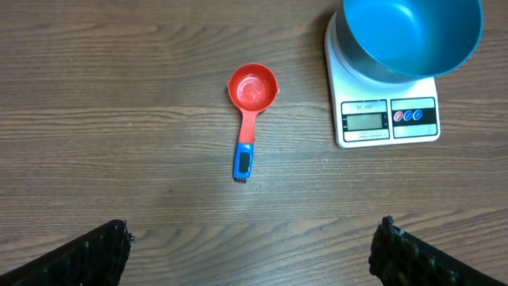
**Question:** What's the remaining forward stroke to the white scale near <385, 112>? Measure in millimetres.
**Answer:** approx. 270 millimetres

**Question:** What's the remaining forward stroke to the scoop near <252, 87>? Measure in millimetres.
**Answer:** approx. 280 millimetres

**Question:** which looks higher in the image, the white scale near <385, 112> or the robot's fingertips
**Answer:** the white scale near <385, 112>

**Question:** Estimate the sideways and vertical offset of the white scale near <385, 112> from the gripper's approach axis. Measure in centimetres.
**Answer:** right: 18.2 centimetres, down: 4.6 centimetres

